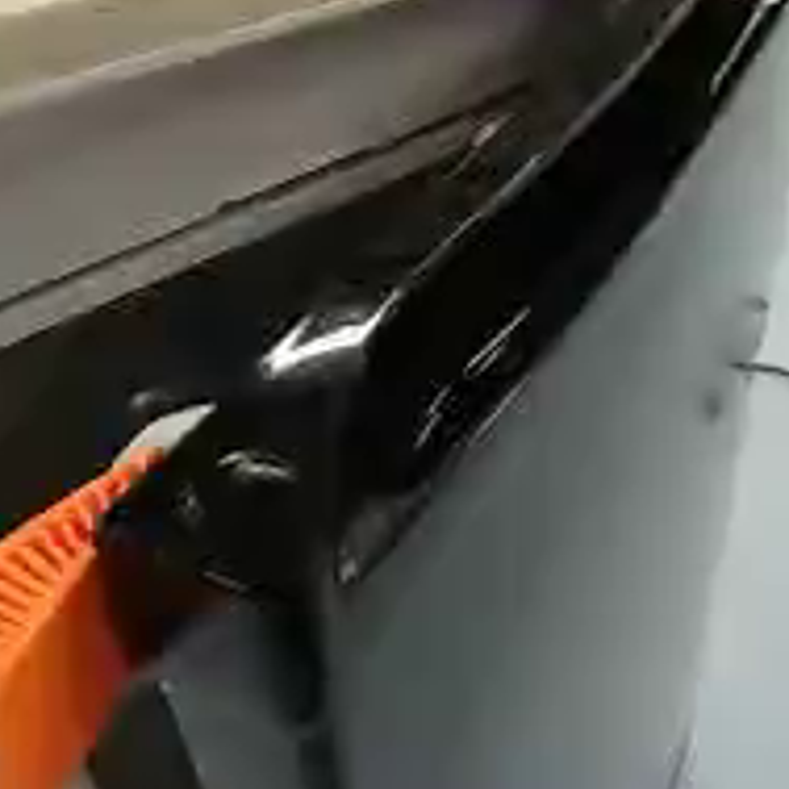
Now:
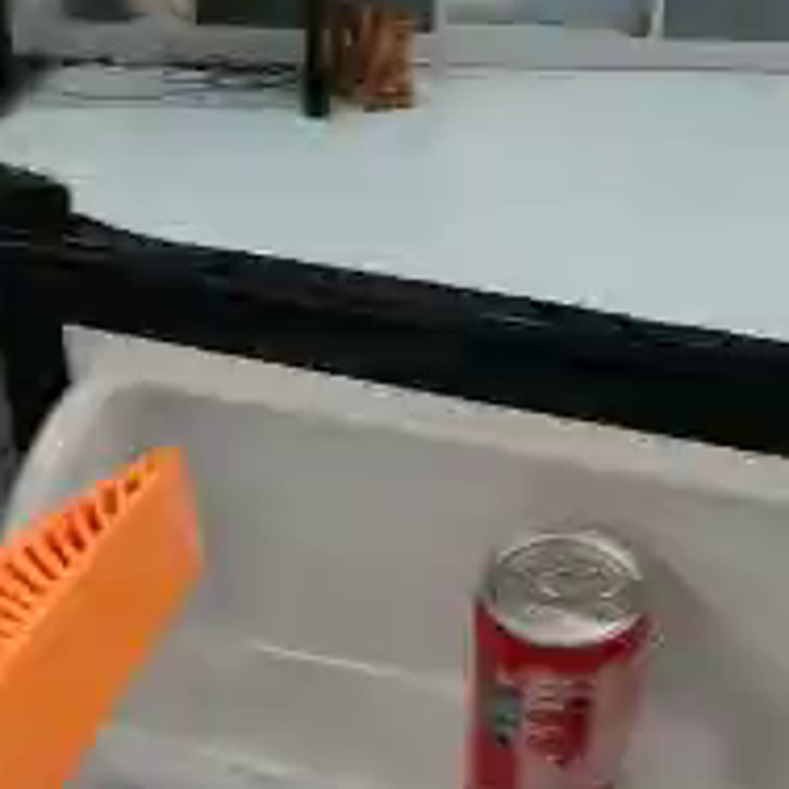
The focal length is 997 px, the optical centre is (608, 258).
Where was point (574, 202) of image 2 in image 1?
out of view
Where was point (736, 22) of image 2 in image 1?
out of view
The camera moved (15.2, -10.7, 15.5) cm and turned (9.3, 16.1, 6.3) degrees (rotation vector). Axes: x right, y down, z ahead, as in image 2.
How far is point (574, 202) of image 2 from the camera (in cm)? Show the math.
Same point in image 1: out of view, so can't triangulate
Depth ≈ 265.7 cm
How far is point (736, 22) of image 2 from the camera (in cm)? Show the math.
Same point in image 1: out of view, so can't triangulate
Depth ≈ 405.1 cm
